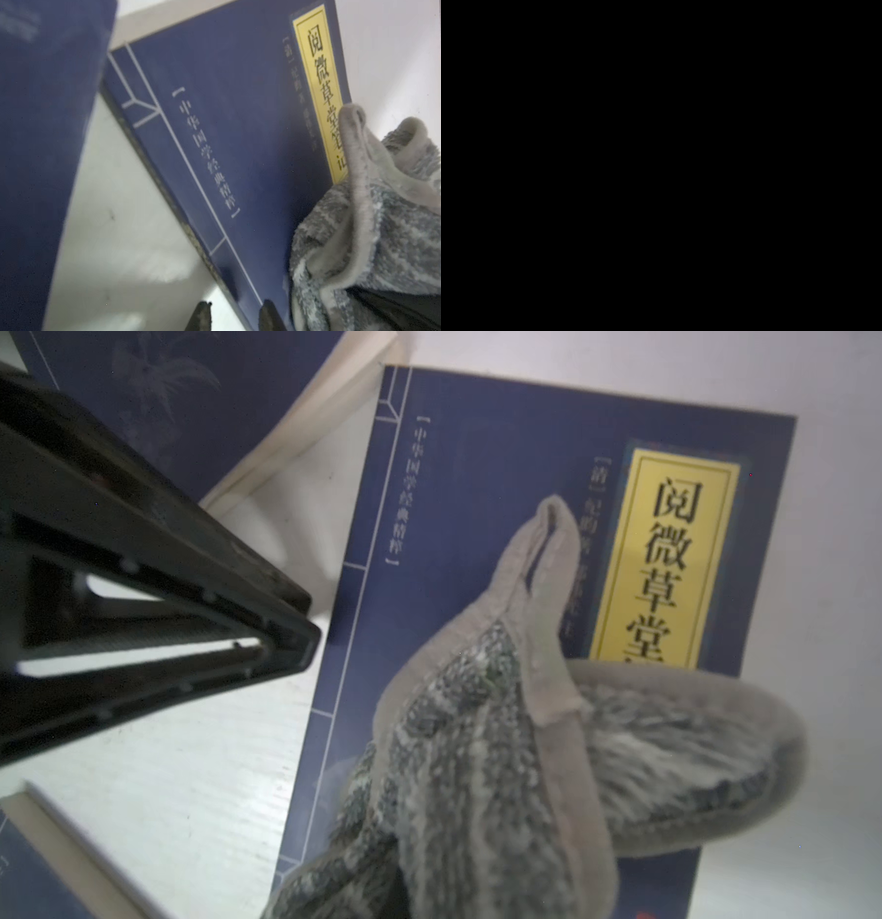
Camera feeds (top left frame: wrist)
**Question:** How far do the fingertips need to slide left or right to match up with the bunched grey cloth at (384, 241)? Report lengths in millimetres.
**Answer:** Right 68 mm.

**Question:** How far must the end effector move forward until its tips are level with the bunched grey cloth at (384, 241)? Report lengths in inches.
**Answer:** 1.1 in.

